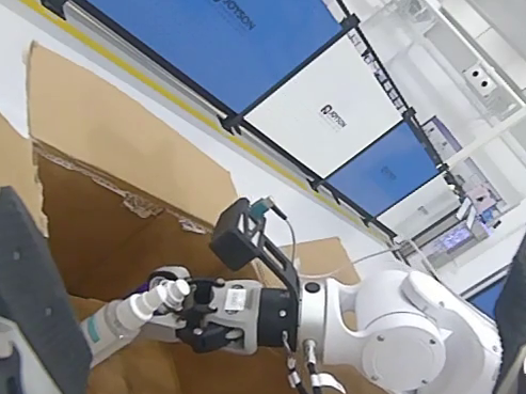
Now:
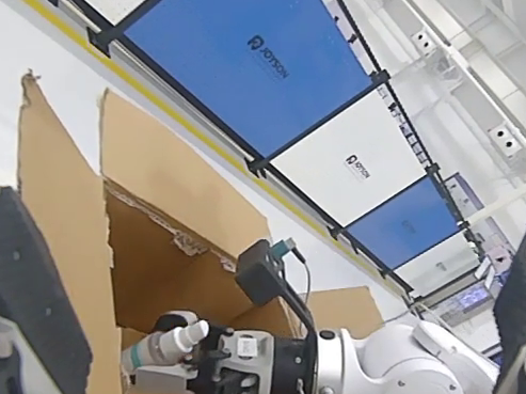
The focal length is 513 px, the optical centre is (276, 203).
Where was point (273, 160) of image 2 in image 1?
[247, 116]
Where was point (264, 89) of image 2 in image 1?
[231, 43]
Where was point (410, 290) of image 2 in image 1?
[393, 236]
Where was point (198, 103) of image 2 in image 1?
[165, 62]
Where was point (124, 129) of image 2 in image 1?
[54, 86]
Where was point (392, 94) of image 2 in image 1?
[364, 40]
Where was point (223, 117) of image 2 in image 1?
[192, 76]
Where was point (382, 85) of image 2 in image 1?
[353, 31]
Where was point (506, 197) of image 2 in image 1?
[483, 136]
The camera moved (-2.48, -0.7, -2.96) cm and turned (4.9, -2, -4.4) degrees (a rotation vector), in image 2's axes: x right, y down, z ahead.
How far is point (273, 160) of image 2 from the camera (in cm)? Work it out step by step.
In image 1: (247, 116)
Lens distortion: small
Without the rotation = (247, 116) rotated by (-4.9, 2, 4.4) degrees = (270, 159)
Parallax in x = 270 − 273 = -3 px, too small to triangulate
Depth ≈ 376.9 cm
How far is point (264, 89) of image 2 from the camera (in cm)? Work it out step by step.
In image 1: (231, 43)
Lens distortion: small
Without the rotation = (231, 43) rotated by (-4.9, 2, 4.4) degrees = (260, 88)
Parallax in x = 260 − 264 = -4 px, too small to triangulate
Depth ≈ 320.3 cm
